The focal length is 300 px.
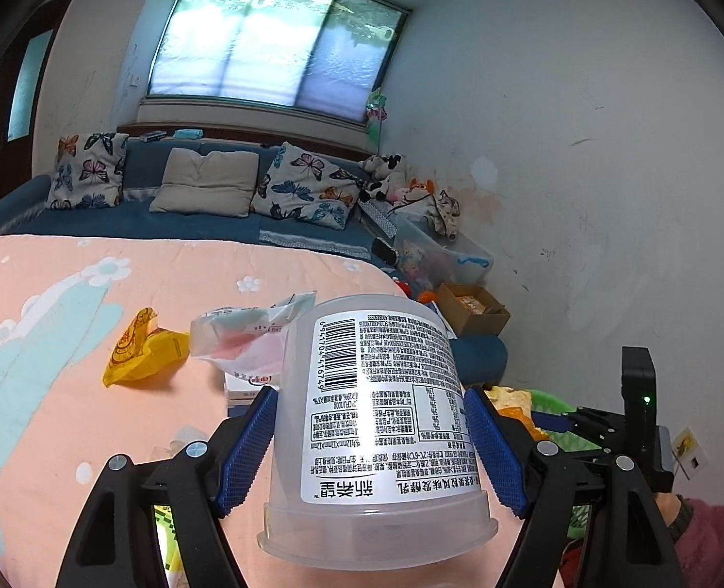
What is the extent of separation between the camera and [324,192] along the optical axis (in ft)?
5.677

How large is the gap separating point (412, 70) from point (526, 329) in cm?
207.8

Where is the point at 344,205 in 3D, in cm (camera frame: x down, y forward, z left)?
(-54.4, 179.2, 10.7)

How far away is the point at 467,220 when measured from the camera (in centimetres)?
138.9

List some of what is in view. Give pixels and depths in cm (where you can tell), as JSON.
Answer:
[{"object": "peel", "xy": [510, 401]}, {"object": "yellow wrapper", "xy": [142, 348], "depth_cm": 22.3}, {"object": "clear plastic yogurt tub", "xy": [375, 433]}, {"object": "pink table cover", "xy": [55, 395]}, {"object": "plastic bag", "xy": [249, 338], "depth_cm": 26.2}]

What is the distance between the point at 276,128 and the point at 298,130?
0.600 feet

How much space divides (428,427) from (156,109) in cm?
277.0

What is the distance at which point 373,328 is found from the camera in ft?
0.354

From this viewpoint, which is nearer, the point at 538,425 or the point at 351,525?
the point at 351,525

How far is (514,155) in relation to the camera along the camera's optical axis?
1.114 m

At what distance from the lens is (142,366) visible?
21.9 centimetres

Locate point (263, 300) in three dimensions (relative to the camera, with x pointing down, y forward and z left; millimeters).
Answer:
(8, 424, 145)

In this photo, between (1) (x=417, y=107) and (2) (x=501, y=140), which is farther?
(1) (x=417, y=107)

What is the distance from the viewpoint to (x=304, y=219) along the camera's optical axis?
164.2 cm

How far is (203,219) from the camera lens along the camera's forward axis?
4.480ft

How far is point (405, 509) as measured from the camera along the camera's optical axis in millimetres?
64

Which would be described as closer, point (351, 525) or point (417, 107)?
point (351, 525)

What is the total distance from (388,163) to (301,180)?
57.3 centimetres
